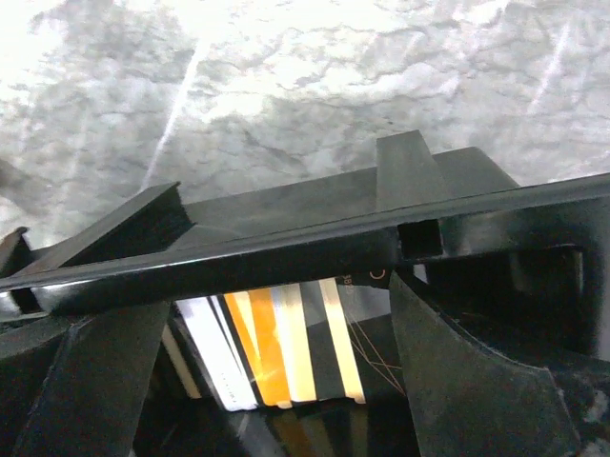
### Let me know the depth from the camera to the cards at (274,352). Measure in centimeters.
around 17.8cm

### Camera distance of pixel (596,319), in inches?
around 3.4in

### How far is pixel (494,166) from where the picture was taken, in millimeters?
around 120mm

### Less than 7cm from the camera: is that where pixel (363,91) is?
no

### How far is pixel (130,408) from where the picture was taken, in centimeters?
around 11.4cm

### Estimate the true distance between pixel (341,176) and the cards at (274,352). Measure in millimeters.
around 81mm

